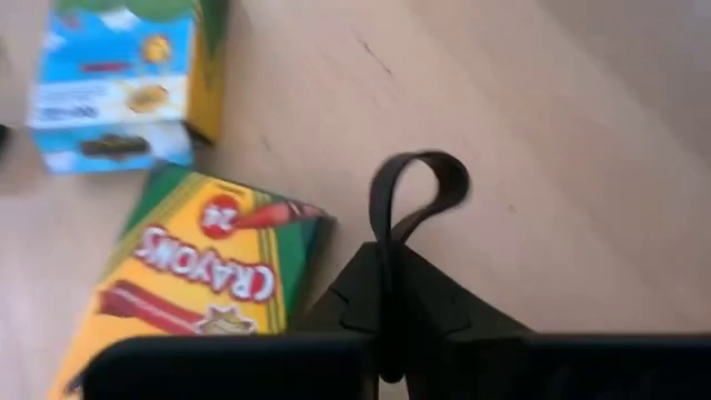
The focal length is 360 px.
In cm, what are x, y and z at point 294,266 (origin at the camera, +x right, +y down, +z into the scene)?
(-2.1, 2.4, 12.6)

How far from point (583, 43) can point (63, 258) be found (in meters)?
0.254

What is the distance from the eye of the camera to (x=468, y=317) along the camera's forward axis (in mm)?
63

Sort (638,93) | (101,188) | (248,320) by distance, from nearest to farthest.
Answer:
(248,320) < (638,93) < (101,188)

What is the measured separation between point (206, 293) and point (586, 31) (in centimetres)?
18.9

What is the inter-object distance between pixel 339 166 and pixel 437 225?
4.9 cm

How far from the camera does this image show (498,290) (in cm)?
13.9

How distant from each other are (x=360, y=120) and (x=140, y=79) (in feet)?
0.309

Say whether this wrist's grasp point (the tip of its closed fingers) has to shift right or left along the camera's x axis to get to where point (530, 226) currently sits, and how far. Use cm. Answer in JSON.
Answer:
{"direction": "right", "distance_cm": 5.9}

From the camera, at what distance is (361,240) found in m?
0.150

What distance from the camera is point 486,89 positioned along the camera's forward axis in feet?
0.515

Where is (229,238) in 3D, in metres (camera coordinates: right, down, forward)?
(-0.045, 0.015, 0.130)

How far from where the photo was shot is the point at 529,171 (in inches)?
5.76

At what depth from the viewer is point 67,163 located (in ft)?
0.525

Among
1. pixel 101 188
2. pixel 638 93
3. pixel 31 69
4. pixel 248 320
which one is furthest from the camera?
pixel 31 69

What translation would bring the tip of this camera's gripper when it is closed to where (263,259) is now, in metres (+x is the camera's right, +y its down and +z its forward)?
(-0.042, 0.003, 0.018)

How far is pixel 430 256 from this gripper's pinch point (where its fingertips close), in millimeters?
41

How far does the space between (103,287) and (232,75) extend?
108 mm

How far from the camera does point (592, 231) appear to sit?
13.8 cm

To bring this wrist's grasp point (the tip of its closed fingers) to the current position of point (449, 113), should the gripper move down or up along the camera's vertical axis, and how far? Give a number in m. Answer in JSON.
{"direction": "up", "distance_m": 0.055}

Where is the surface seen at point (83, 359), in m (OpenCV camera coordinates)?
(-0.094, 0.056, 0.125)

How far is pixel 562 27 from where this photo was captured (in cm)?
15.9

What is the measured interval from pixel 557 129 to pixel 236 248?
5.35 inches

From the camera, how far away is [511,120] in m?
0.152

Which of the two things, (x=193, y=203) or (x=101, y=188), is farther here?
(x=101, y=188)

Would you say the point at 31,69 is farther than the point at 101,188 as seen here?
Yes

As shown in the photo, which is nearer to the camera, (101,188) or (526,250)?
(526,250)
